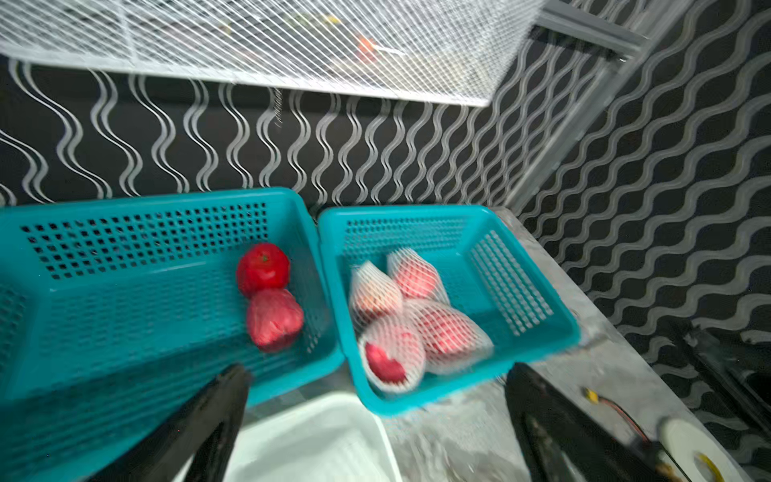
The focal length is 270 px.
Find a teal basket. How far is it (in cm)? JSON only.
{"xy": [499, 288], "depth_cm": 49.9}
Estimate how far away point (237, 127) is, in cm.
33.6
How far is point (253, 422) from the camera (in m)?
0.282
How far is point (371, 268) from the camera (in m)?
0.375
